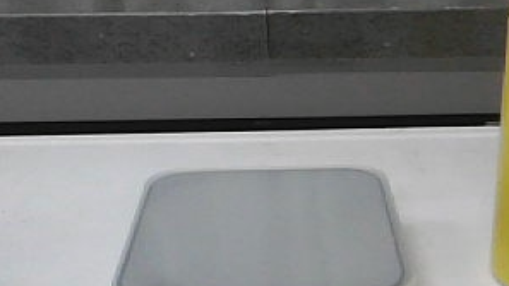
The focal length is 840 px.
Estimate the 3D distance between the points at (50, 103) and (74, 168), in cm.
10.0
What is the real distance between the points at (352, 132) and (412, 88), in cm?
6.3
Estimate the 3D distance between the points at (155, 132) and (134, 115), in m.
0.030
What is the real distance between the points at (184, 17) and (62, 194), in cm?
16.3
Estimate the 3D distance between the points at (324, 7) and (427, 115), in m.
0.121
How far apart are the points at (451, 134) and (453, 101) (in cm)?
3.9
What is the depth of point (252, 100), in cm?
67.4
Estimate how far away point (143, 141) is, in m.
0.642
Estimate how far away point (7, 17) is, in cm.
62.6
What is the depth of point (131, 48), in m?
0.633
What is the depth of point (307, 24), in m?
0.632
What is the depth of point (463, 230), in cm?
50.3
